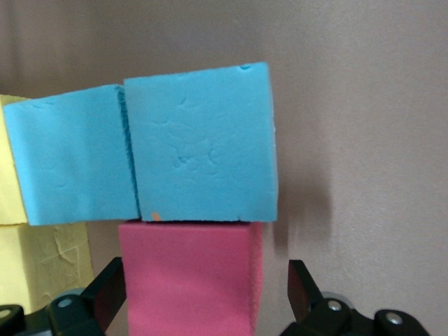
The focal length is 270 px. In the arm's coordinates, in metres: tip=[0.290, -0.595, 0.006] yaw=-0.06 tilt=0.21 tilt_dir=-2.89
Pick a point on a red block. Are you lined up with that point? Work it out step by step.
Red block: at (189, 276)
Where the gripper would land: (209, 273)
Offset right in the image: about 0.005 m (measured in the arm's xy plane; from this camera angle, the point appears left of the landing spot)
Offset up in the image: about 0.025 m
Image right, in the arm's axes = (cos(yaw), sin(yaw)) = (cos(-0.06), sin(-0.06)) = (0.998, -0.060)
Image up, in the arm's axes = (-sin(yaw), cos(yaw)) = (0.060, 0.998)
Move = offset right * image right + offset up * image up = 0.005 * (0.998, -0.060) + 0.025 * (0.060, 0.998) = (0.006, 0.025) m
New position = tip + move = (0.290, -0.595) + (0.006, 0.025) = (0.296, -0.570) m
Distance to move = sqrt(0.006^2 + 0.025^2) = 0.026 m
Lined up (within 0.02 m)? 0.026 >= 0.02, so no
